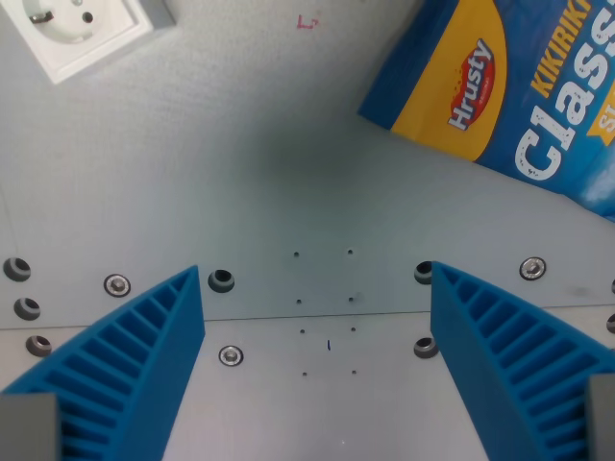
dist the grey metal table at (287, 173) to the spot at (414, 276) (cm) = 14.2
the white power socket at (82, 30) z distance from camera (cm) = 34.4
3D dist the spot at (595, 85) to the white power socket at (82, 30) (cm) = 31.7
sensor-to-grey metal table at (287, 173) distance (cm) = 45.0
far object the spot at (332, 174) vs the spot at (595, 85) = spot at (332, 174)
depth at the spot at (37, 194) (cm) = 45.7
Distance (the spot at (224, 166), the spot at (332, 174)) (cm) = 8.4
